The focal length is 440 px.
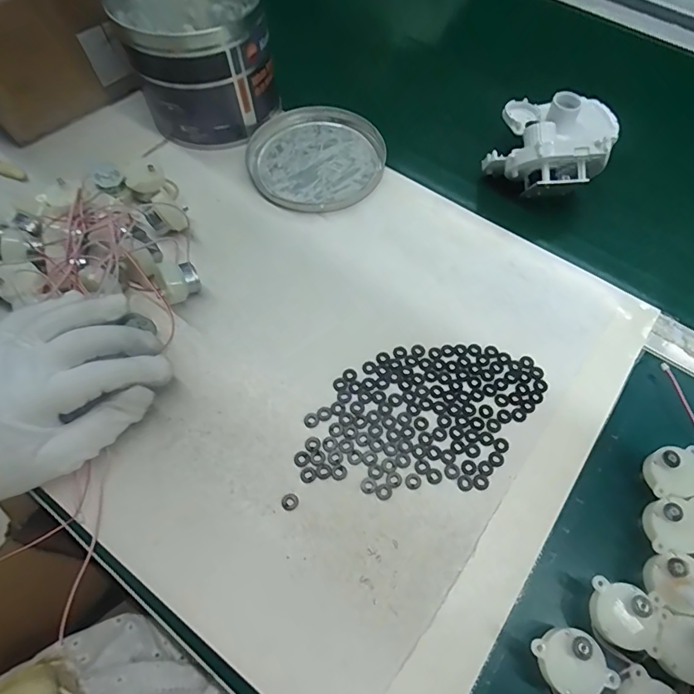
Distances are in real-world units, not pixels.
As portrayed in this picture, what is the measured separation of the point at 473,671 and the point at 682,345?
283 mm

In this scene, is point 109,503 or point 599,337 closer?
point 109,503

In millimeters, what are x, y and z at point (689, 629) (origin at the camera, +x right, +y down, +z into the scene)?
(187, 154, 224)

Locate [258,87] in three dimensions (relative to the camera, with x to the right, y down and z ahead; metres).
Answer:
(-0.079, -0.238, 0.426)

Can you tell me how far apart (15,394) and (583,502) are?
35.8 cm

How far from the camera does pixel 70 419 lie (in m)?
0.29

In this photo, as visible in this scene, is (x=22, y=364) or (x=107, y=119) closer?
(x=22, y=364)

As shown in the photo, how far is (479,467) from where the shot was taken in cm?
29.5

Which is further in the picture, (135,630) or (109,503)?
(135,630)

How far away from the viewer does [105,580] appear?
43.6 centimetres

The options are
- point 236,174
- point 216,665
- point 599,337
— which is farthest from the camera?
point 236,174

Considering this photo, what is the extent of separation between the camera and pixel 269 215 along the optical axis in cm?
39.8

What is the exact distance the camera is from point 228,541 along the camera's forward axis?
0.28 meters

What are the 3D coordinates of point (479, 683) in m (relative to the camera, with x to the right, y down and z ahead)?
(0.076, 0.190, 0.239)

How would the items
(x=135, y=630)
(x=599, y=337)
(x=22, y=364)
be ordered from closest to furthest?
1. (x=22, y=364)
2. (x=599, y=337)
3. (x=135, y=630)

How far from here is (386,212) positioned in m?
0.40

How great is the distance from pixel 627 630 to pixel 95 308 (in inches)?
14.73

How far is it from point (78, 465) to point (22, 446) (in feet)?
0.10

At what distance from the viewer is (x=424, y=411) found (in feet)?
1.04

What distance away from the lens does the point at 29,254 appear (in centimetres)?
36.3

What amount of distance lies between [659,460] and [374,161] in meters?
0.35

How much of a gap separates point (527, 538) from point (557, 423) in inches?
3.33

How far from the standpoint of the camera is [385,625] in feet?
0.83
